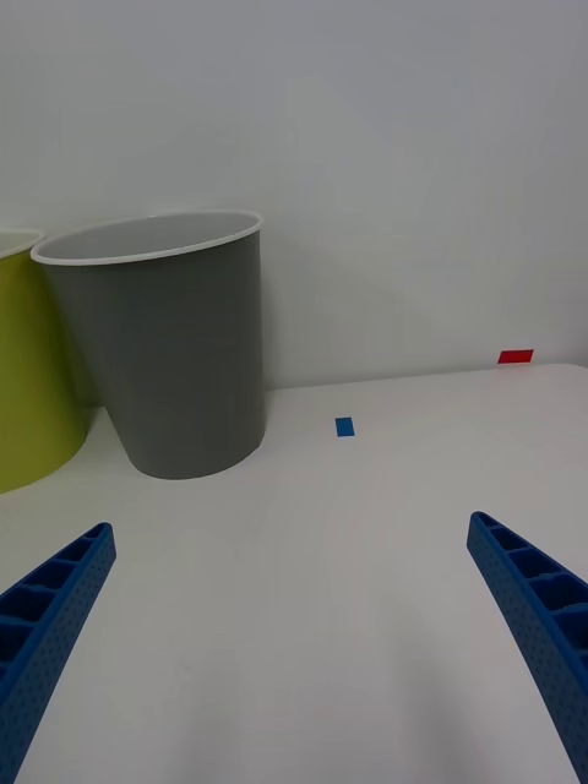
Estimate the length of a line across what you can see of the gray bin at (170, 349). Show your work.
Physical span ≈ 28.8 cm
Edge pixels: (144, 218), (158, 478)
Apparent span = sqrt((158 - 144)^2 + (478 - 218)^2) = 260 px
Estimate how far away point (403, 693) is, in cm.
28.5
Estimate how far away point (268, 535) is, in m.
0.417
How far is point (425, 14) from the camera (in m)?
0.424
